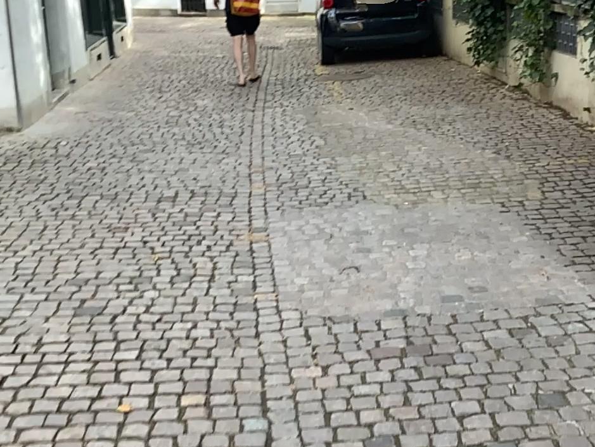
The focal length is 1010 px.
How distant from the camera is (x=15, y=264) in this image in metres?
5.00

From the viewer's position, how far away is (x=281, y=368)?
370 centimetres

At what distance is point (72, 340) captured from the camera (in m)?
4.02

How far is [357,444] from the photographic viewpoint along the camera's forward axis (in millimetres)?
3110

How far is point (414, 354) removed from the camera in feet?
12.3

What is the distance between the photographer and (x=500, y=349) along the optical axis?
3.74m

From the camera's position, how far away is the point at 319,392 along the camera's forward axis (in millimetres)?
3483
